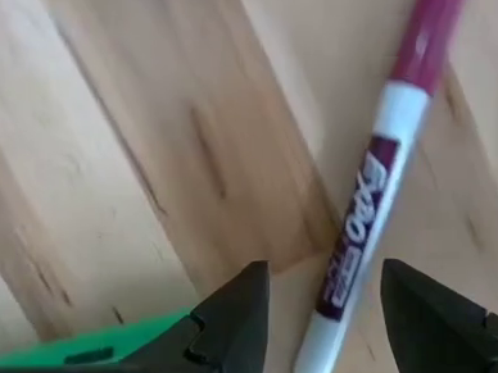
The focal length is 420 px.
> does the magenta-and-white marker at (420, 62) fall within 0.04 m of gripper tips
Return a boolean.
false
